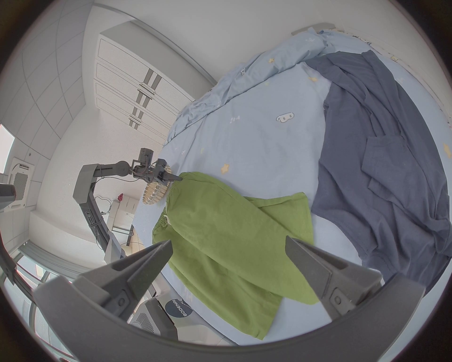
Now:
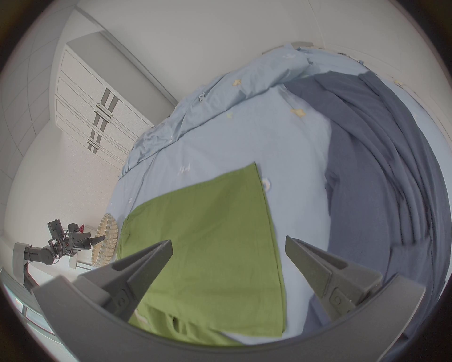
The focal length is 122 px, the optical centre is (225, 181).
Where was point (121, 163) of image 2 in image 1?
[161, 137]
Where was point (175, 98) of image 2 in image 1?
[213, 77]
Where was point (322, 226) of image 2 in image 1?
[321, 127]
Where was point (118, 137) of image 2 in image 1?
[161, 113]
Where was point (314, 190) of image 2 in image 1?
[317, 113]
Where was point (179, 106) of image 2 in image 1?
[222, 80]
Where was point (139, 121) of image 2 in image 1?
[181, 97]
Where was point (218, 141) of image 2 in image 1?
[260, 99]
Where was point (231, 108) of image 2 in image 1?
[267, 79]
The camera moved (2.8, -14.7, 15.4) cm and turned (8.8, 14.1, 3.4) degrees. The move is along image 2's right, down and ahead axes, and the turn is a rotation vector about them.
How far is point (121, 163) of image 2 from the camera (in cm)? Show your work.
Same point in image 1: (161, 137)
Lens distortion: too large to triangulate
Depth by eye: about 169.3 cm
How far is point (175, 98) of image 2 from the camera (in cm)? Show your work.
Same point in image 1: (213, 77)
Lens distortion: too large to triangulate
Depth by eye: about 130.0 cm
